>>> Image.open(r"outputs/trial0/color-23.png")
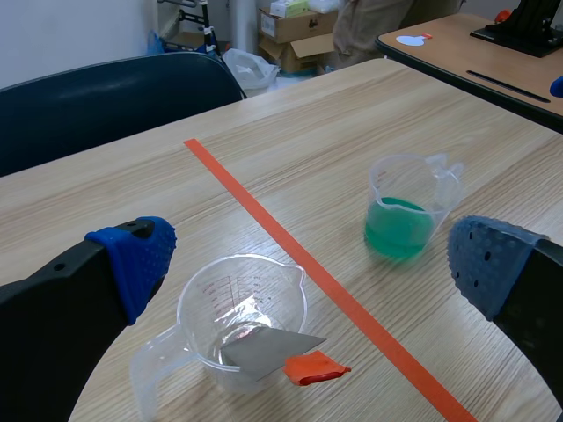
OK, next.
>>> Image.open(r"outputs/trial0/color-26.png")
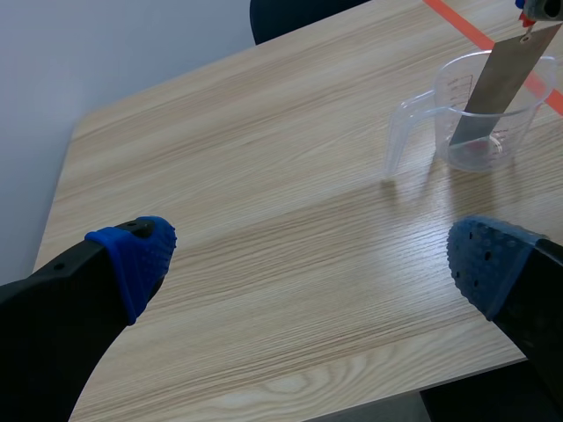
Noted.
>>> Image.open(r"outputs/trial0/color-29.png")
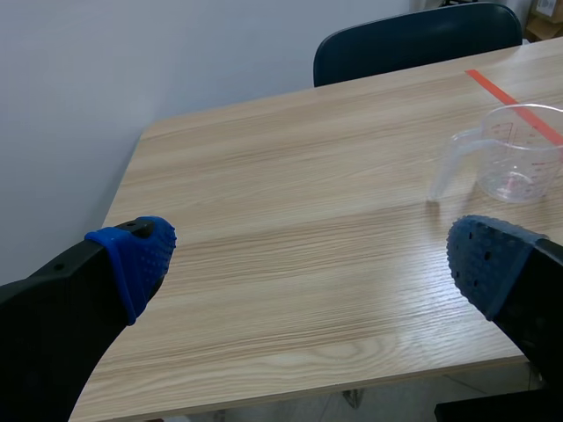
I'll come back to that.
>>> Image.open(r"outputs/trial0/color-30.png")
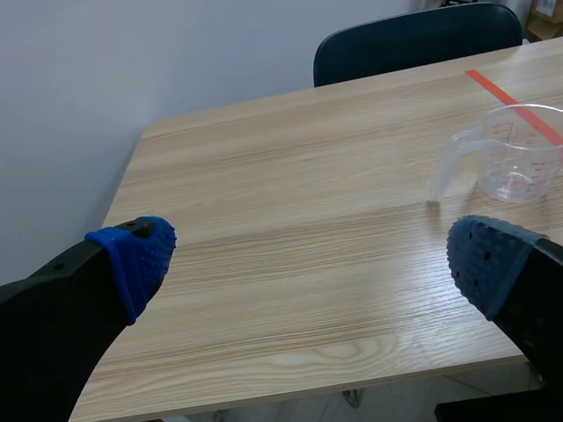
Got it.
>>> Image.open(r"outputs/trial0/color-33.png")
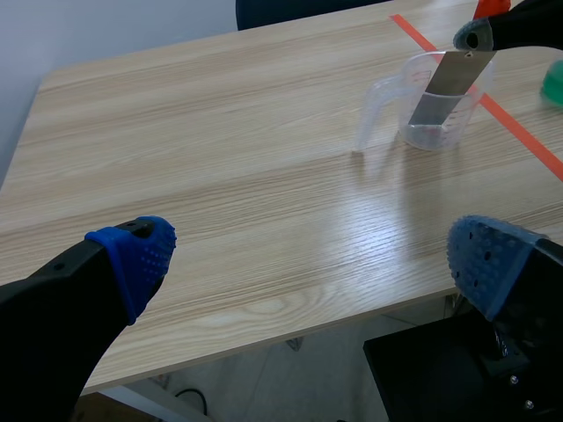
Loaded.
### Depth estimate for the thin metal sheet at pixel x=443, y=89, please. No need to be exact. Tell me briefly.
14 inches or so.

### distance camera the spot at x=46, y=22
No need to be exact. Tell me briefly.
Maybe 23 inches.

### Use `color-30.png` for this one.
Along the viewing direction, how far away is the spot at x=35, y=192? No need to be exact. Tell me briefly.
Around 22 inches.

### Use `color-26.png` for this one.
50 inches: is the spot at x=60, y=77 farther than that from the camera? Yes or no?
No

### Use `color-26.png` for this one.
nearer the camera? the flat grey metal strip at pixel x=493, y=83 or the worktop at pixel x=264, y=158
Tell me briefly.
The flat grey metal strip.

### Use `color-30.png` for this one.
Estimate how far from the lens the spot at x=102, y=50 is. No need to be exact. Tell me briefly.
Approximately 24 inches.

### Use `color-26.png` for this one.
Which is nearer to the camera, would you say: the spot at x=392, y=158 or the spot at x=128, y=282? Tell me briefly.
The spot at x=128, y=282, by the look of it.

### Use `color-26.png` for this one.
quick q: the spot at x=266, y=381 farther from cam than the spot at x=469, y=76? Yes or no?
No

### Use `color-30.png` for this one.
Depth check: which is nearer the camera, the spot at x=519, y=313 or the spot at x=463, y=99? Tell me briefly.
Looks like the spot at x=519, y=313.

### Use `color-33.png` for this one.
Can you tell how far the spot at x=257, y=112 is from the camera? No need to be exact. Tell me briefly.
About 20 inches from the camera.

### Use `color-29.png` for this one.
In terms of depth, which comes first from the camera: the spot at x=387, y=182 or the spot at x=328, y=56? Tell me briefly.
The spot at x=387, y=182 is the nearer one.

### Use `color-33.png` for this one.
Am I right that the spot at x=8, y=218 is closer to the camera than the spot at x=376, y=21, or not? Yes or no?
Yes

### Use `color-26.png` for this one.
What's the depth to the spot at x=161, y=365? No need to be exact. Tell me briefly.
Around 13 inches.

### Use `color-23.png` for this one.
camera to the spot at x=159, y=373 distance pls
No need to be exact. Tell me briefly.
Estimated at 9 inches.

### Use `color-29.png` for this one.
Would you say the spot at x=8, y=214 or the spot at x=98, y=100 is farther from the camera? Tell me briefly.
It would be the spot at x=98, y=100.

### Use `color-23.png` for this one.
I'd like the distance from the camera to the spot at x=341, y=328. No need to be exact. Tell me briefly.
About 13 inches.

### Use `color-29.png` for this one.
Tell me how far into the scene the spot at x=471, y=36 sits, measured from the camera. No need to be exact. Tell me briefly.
Its depth is about 28 inches.

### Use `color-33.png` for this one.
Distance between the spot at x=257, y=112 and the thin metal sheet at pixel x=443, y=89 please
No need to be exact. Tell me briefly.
Best guess: 10 inches.

